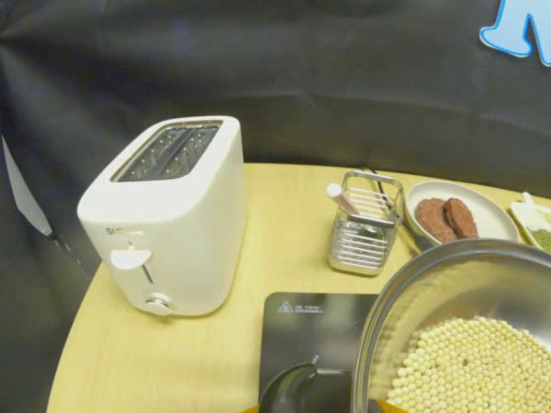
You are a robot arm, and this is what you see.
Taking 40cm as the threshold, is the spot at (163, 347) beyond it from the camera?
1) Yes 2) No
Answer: 2
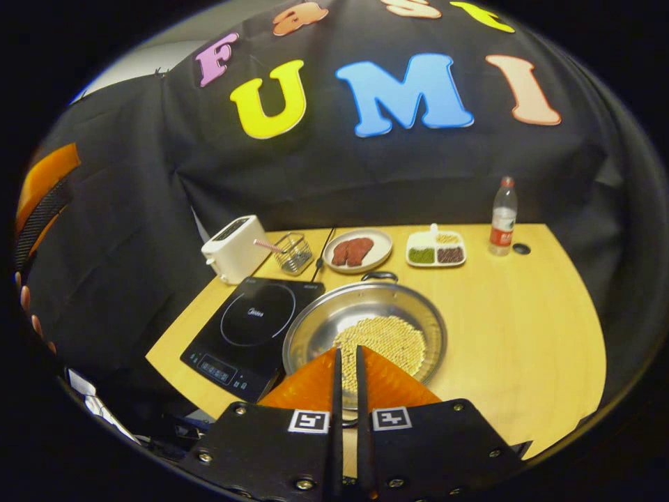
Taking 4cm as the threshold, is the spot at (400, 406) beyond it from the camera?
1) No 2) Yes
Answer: 2
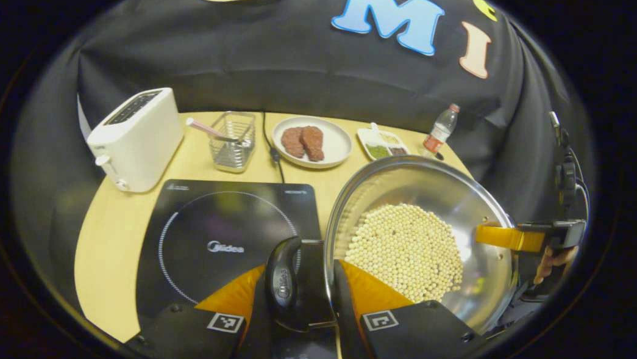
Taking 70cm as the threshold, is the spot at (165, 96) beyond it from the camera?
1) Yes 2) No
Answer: 2
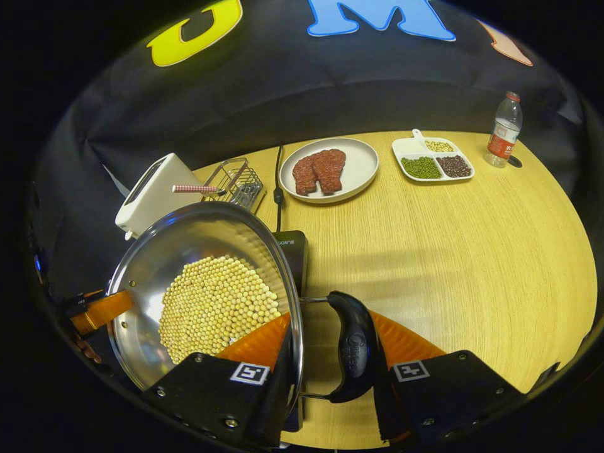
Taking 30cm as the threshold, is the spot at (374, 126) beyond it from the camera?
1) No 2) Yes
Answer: 2
